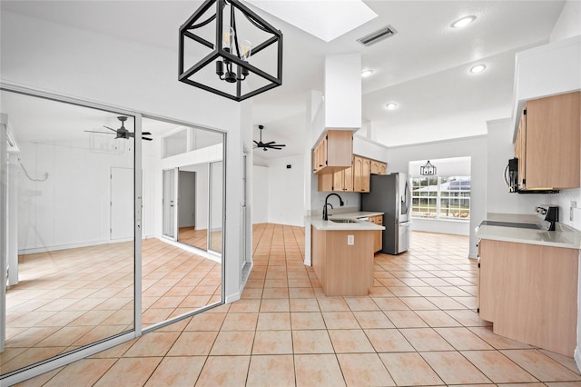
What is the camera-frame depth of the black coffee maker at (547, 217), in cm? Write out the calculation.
Edges: (548, 205), (548, 230)
Actual size across the view ≈ 27.3 cm
Size in pixels = 230 - 205 = 25 px
Focal length ≈ 240 px
Distance = focal length · actual size / size in pixels = 240 · 27.3 / 25 = 262.1 cm
